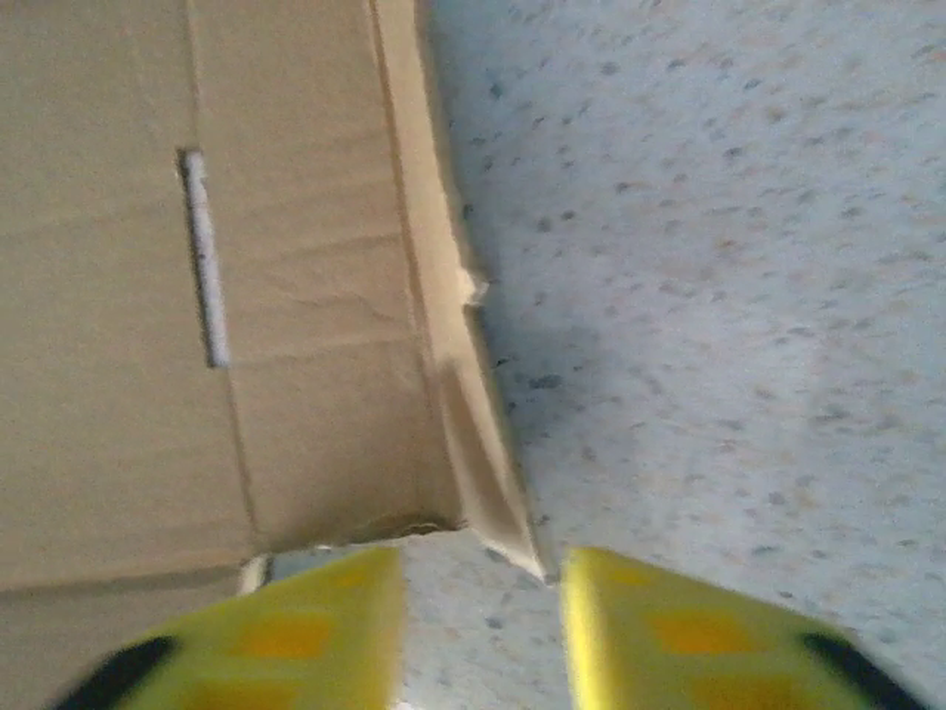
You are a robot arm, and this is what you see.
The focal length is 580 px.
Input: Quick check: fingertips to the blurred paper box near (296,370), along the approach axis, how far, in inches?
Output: 2.6 in
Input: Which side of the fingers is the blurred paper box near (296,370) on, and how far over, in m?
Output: left: 0.048 m
